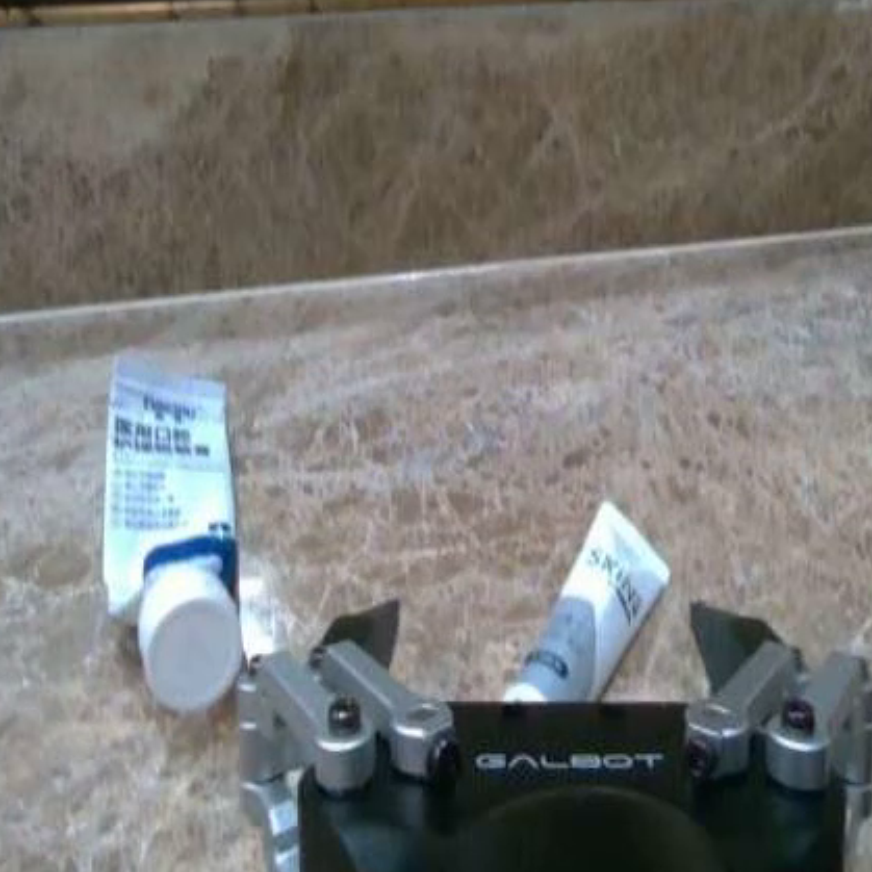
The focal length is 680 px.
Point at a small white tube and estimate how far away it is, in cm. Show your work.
Location: (619, 575)
Edges: (558, 602), (632, 640)
Span in the image = sqrt((632 - 558)^2 + (640 - 602)^2) = 83 px
Physical span: about 2.9 cm
Depth = focal length * physical span / span in the image = 680 * 2.9 / 83 = 23.8 cm
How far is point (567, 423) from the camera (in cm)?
33.6
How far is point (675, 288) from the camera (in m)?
0.432
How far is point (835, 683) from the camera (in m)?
0.156
